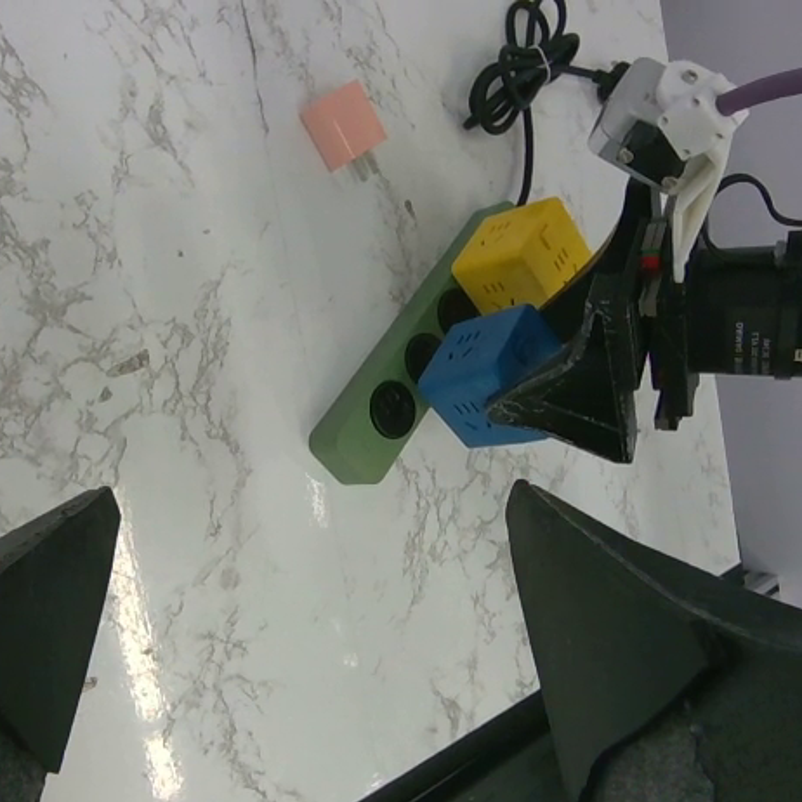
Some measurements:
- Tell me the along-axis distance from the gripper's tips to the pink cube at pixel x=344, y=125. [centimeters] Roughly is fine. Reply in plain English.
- Looking down the gripper's axis, the fingertips are behind the pink cube at pixel x=344, y=125 by 33 cm.
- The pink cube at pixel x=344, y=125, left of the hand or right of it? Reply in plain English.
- To reach the pink cube at pixel x=344, y=125, the hand has to go right.
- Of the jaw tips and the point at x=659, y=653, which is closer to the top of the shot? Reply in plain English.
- The jaw tips are closer to the top edge than the point at x=659, y=653.
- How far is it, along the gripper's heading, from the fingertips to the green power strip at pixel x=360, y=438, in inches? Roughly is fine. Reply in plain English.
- Projected onto the approach axis, the distance from the fingertips to the green power strip at pixel x=360, y=438 comes to 7 in.
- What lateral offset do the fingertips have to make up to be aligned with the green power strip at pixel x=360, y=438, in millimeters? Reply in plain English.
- The lateral move that lines the hand up with the green power strip at pixel x=360, y=438 is 28 mm to the right.
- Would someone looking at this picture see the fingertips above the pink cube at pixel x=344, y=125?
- No.
